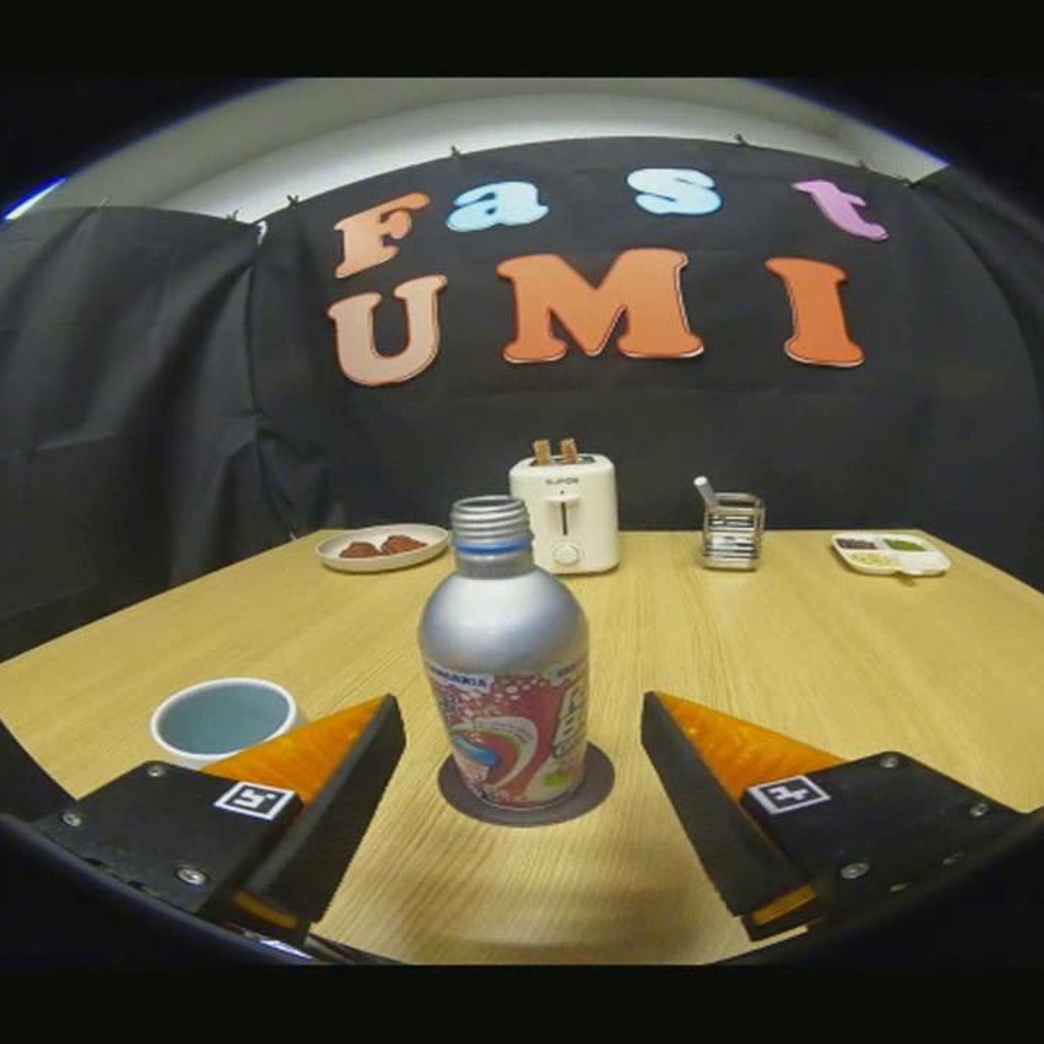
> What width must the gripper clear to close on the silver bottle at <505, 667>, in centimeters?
6.7
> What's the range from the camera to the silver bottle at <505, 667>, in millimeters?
168
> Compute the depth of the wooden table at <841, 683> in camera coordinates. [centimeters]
28.2
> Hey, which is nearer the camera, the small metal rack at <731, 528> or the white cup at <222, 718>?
white cup
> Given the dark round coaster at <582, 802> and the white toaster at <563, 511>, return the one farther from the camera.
white toaster
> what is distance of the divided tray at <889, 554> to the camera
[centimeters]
49.8
